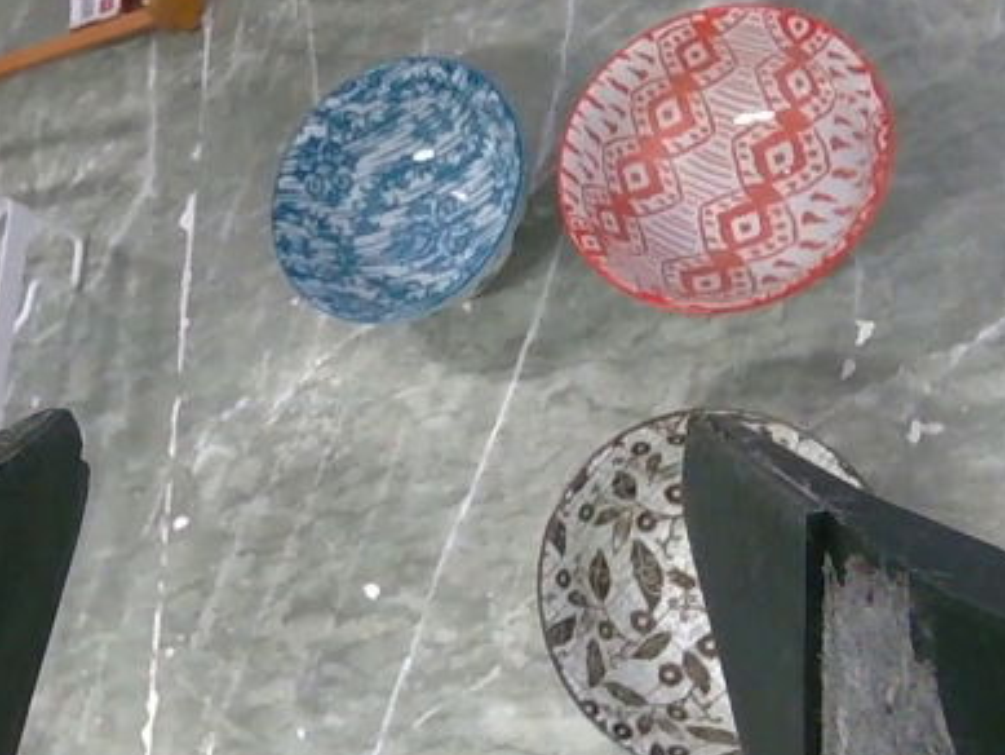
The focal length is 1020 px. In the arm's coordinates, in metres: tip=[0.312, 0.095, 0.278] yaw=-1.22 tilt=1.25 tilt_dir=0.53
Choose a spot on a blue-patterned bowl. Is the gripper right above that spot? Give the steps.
Blue-patterned bowl: pixel (404, 174)
Spot straight below the gripper: (745, 561)
Error right in the image ≈ -0.135 m
Error up in the image ≈ 0.179 m
Image right, in the arm's axes = (cos(yaw), sin(yaw)) = (cos(-1.22), sin(-1.22)) = (0.344, -0.939)
Image up, in the arm's axes = (-sin(yaw), cos(yaw)) = (0.939, 0.344)
Move = error right × image right + error up × image up = -0.135 × (0.344, -0.939) + 0.179 × (0.939, 0.344) = (0.122, 0.188) m
Target = tip + move = (0.312, 0.095) + (0.122, 0.188) = (0.434, 0.283) m
Distance to move = √(0.122² + 0.188²) = 0.224 m
Lined up (within 0.02 m)? 0.224 ≥ 0.02, so no
